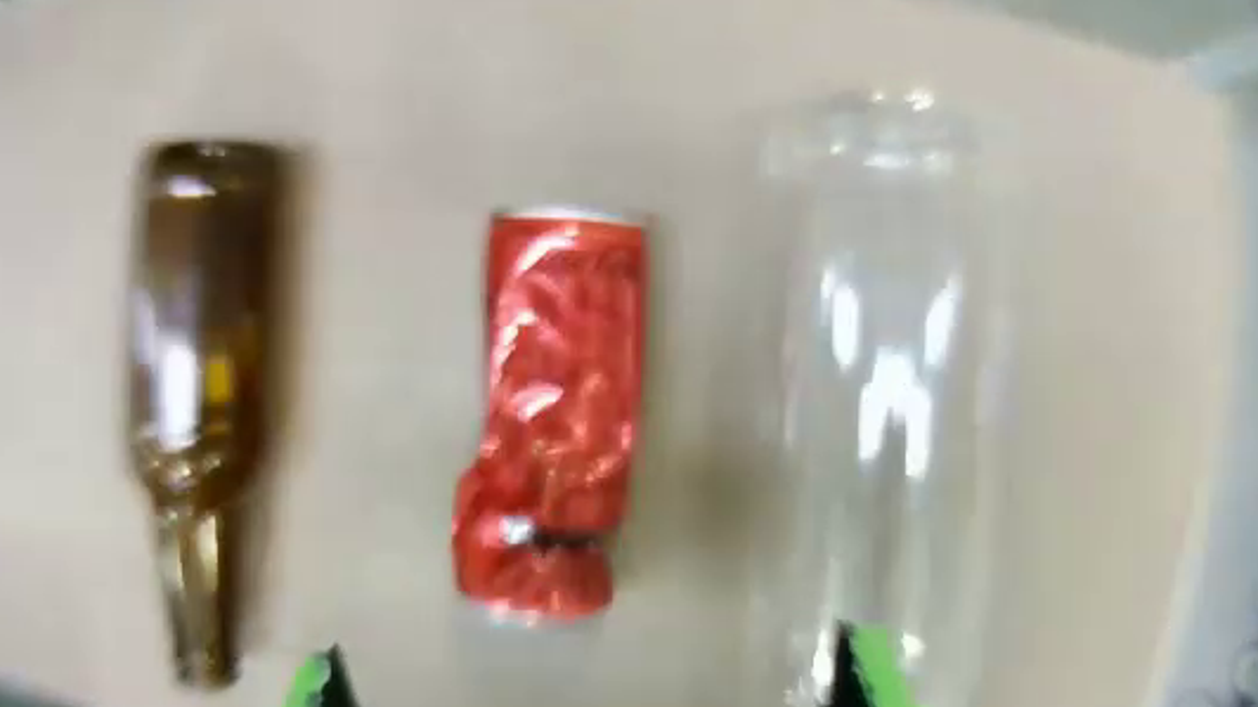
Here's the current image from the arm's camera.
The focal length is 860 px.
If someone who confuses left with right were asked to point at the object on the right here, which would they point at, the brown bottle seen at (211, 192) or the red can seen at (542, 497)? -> the brown bottle
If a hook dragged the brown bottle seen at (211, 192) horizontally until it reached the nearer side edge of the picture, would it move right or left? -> left
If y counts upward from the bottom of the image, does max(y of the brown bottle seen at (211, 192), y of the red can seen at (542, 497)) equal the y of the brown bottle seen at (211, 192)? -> yes
